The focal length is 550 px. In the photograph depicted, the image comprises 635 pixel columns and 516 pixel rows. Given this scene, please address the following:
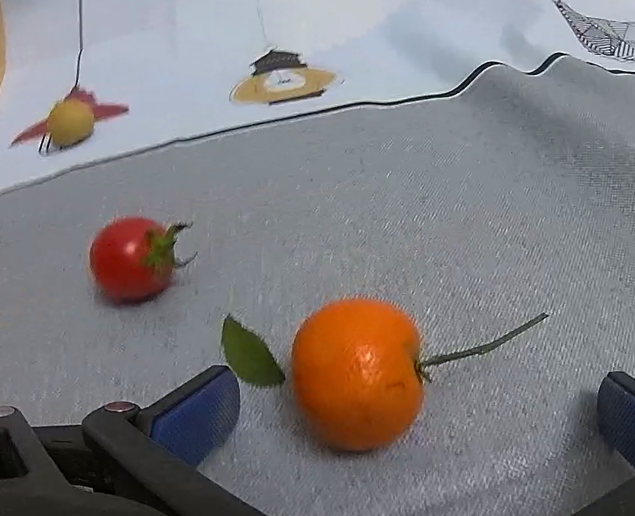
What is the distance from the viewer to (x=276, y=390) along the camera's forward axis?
15.2 cm

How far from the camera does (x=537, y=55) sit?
0.29 metres

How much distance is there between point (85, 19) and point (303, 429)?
36.7 centimetres

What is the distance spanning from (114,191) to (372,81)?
153mm

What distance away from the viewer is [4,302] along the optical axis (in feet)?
0.64

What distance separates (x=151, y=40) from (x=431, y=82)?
0.20 meters

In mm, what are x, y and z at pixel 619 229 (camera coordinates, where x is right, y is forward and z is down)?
(109, 179, -10)

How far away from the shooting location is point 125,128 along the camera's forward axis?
0.29 metres

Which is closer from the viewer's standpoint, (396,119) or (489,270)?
(489,270)

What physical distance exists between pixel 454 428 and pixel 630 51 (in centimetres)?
32.6

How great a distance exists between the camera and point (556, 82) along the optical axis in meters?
0.27

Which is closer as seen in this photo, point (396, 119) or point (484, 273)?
point (484, 273)

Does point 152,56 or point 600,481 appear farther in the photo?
point 152,56

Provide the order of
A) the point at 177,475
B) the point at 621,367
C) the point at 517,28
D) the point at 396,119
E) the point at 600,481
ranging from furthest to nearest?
the point at 517,28, the point at 396,119, the point at 621,367, the point at 600,481, the point at 177,475

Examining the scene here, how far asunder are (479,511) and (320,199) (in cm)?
13.7

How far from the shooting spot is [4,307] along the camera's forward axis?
193mm

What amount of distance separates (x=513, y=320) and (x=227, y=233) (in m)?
0.11

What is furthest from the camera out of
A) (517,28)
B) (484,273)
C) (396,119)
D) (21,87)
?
(21,87)

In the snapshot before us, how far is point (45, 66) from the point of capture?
0.36 meters

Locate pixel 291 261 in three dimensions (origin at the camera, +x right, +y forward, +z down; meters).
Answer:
(-0.009, 0.192, 0.001)

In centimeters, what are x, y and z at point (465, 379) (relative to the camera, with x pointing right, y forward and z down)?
(4.0, 14.4, 3.3)

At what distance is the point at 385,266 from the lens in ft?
0.60

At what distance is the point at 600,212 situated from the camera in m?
0.19
